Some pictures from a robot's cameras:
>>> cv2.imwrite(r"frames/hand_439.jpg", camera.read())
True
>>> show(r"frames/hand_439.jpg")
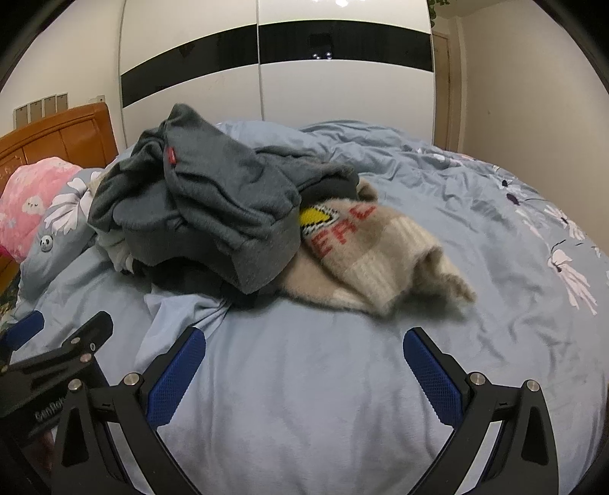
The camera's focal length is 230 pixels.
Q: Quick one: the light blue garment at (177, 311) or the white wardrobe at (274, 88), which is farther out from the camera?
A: The white wardrobe
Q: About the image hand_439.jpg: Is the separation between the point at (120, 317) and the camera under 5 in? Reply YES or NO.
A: NO
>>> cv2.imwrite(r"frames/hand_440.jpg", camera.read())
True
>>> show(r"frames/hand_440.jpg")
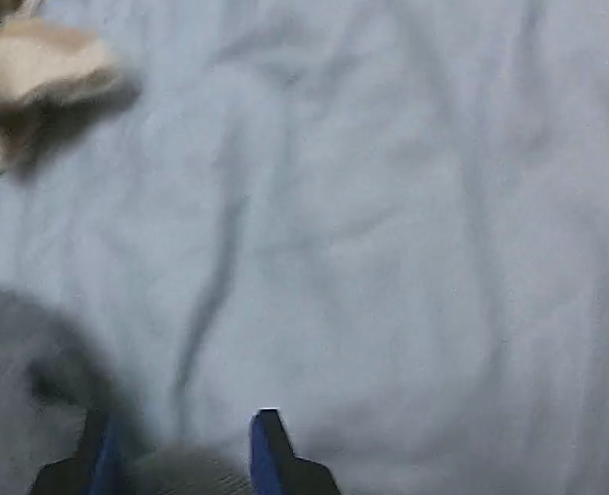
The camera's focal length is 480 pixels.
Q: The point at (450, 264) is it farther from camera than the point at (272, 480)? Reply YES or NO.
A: YES
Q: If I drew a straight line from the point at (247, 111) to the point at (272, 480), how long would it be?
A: About 5.6 in
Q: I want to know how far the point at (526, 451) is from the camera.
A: About 5.3 in
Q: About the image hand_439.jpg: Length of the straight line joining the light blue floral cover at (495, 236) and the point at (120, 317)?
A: About 20.5 in
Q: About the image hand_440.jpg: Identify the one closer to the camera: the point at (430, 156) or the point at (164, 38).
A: The point at (430, 156)
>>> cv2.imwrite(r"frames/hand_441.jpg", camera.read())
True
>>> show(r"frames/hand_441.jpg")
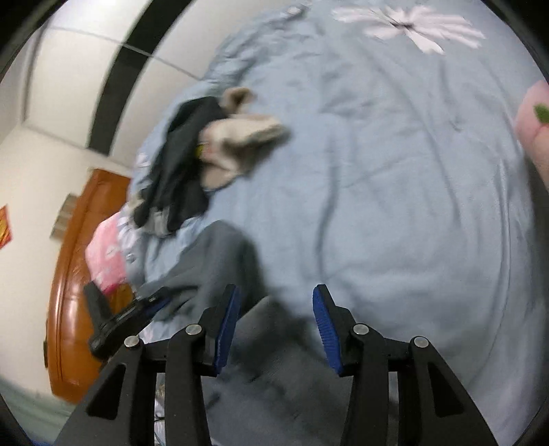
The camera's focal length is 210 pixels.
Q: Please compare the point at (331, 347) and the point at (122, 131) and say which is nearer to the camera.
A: The point at (331, 347)
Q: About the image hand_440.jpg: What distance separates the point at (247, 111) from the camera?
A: About 7.5 in
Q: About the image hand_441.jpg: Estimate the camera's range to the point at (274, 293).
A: About 7.8 in
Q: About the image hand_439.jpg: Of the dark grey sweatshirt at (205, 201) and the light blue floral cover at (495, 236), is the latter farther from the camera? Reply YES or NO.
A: YES
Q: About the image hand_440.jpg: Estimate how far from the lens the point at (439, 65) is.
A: About 6.9 in
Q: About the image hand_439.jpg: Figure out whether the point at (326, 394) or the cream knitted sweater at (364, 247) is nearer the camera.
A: The point at (326, 394)
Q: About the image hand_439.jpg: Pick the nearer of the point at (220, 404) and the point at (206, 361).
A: The point at (220, 404)
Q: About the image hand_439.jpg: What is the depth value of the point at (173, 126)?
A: About 7.6 in
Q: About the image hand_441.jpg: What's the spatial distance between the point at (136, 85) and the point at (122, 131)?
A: About 17.9 in
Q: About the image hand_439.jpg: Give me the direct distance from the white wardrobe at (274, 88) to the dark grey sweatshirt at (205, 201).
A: About 49.8 in
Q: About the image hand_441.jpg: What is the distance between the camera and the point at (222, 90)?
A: About 19.4 in
